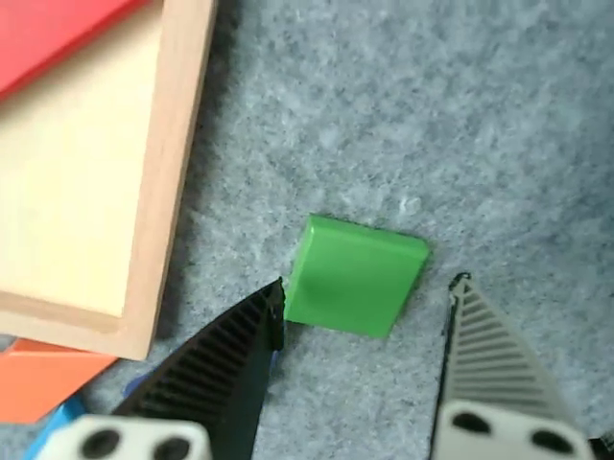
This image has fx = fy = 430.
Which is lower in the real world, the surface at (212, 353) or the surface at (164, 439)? surface at (212, 353)
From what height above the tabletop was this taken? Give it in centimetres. 11.2
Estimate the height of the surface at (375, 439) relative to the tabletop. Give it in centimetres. 0.0
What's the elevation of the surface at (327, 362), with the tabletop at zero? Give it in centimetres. 0.0
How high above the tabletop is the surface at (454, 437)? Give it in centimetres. 6.8
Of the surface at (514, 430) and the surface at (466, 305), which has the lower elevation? surface at (466, 305)
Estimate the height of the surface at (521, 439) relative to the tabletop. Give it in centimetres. 6.8
